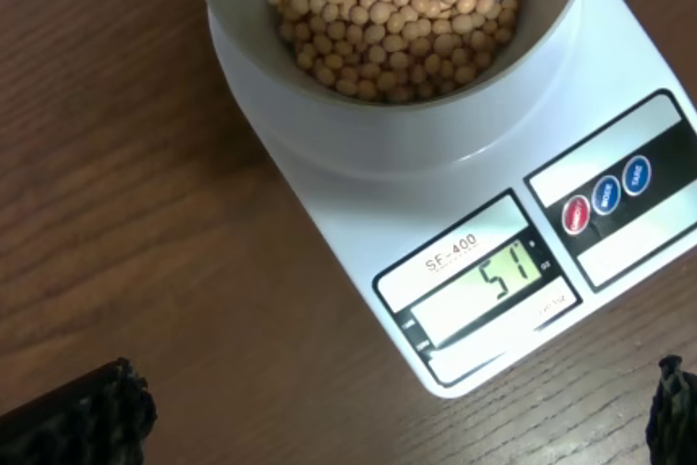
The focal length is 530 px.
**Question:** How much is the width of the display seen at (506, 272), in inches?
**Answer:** ~0.7 in

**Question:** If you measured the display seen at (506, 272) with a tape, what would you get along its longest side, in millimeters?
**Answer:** ~51 mm

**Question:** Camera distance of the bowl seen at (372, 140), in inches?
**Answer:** ~6.8 in

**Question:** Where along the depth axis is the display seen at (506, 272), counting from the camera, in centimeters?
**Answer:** ~21.2 cm

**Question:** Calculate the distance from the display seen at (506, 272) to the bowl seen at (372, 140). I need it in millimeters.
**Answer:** ~80 mm

